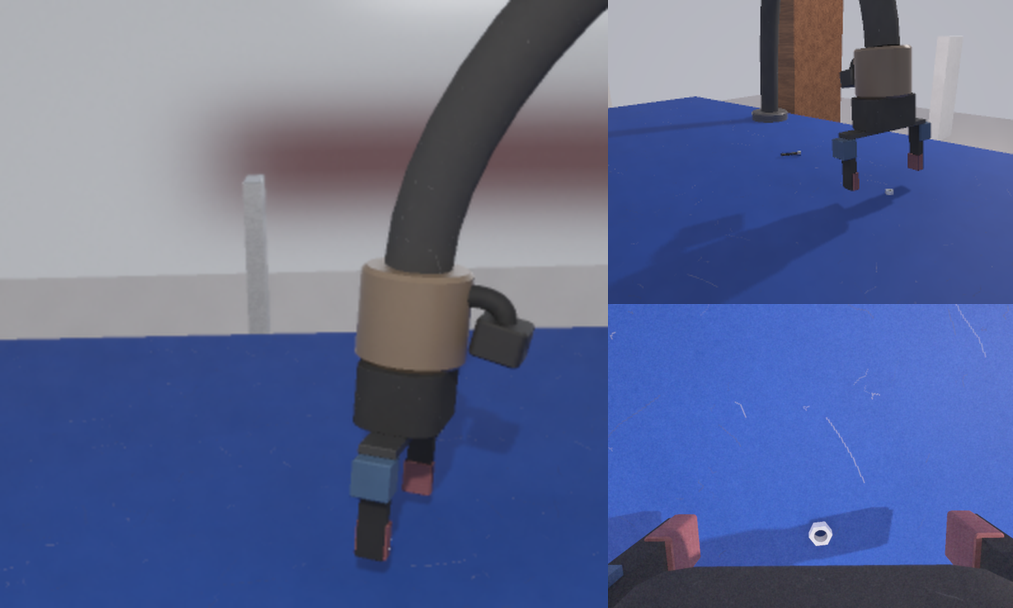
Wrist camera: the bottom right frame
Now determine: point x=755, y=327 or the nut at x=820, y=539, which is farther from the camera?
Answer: Farther: the nut at x=820, y=539
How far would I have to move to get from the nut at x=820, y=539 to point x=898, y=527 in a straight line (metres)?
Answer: 0.038 metres
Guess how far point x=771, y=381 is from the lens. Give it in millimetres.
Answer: Around 127 millimetres.
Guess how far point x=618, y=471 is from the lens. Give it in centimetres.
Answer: 13.6 centimetres or so.
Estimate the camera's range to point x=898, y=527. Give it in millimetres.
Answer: Depth: 145 millimetres.
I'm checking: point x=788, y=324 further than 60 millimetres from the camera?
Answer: yes
